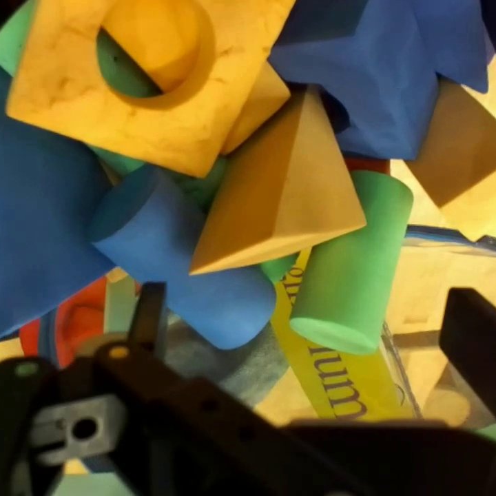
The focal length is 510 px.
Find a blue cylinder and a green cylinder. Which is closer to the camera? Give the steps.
Blue cylinder: at (147, 221), depth ≈ 17.9 cm
Green cylinder: at (337, 315), depth ≈ 20.4 cm
Comparison: 17.9 < 20.4
Closer: blue cylinder
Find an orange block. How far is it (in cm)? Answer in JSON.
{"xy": [285, 207], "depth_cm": 16.8}
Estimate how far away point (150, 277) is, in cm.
19.0
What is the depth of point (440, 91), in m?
0.226
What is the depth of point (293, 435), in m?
0.083
